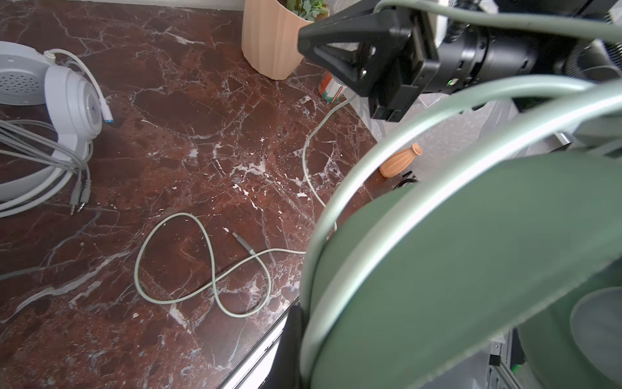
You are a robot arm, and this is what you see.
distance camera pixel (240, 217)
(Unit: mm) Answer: Roughly 431 mm
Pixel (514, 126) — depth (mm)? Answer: Roughly 54 mm
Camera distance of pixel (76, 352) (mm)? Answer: Roughly 267 mm
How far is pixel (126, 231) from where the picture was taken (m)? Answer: Roughly 0.335 m
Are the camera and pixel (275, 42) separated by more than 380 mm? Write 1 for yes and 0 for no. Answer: 1
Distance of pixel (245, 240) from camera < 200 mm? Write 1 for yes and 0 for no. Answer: 0
